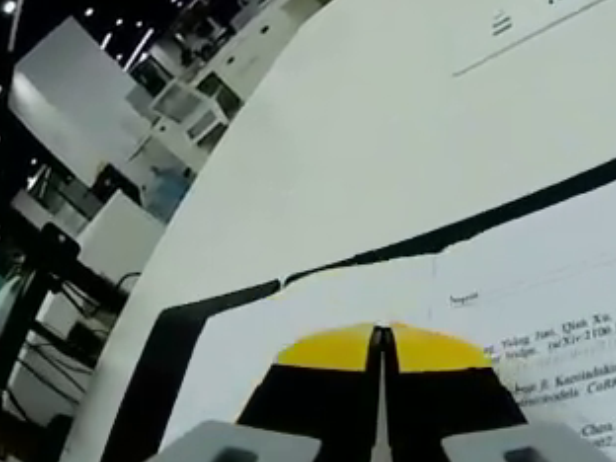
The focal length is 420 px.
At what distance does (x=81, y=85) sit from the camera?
396.9 cm

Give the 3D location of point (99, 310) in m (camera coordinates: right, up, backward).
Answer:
(-0.300, -0.126, -0.542)

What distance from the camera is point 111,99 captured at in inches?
163.01

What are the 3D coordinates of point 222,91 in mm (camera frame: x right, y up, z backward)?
(-665, 1011, -2956)

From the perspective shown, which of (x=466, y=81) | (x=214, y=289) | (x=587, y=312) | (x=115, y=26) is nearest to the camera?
(x=587, y=312)

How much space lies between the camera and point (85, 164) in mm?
4280

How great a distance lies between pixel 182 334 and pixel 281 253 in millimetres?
108

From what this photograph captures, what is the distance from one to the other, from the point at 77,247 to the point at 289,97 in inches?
14.19

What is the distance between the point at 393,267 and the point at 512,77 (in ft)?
0.372

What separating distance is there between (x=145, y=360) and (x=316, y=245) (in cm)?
19.9

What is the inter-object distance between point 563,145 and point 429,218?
0.207ft

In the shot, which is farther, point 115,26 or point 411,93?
point 115,26

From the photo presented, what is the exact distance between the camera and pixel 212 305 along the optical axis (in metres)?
0.284

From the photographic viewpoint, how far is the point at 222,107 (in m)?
2.966

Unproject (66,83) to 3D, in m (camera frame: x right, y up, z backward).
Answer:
(-2.747, 1.440, -3.858)

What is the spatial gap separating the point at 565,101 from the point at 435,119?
0.080 meters

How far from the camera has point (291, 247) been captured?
0.814 ft

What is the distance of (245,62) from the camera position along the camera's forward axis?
247.7 cm

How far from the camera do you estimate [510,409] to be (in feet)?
0.225

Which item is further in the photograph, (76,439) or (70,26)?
(70,26)

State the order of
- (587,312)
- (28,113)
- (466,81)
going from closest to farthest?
1. (587,312)
2. (466,81)
3. (28,113)

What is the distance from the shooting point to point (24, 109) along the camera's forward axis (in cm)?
393.1
